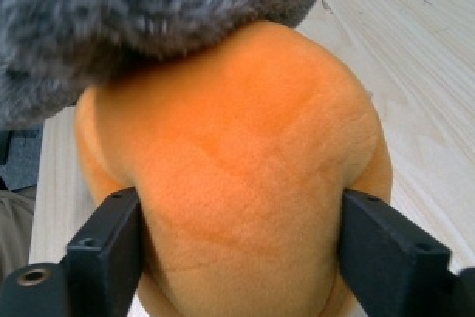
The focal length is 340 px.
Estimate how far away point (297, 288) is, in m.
0.083
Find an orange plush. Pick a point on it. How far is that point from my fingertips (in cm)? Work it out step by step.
Where the fingertips would meet: pixel (233, 205), depth ≈ 11.2 cm
Orange plush: pixel (235, 129), depth ≈ 8.2 cm
Forward = object depth − fingertip depth = 8.2 − 11.2 = -3.0 cm
Right of the fingertips ≈ -0.2 cm
Down from the fingertips ≈ -2.0 cm
Distance = √(forward² + right² + down²) = √((-3.0)² + (-0.2)² + (-2.0)²) = 3.6 cm
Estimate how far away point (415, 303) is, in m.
0.067
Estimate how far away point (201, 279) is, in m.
0.081
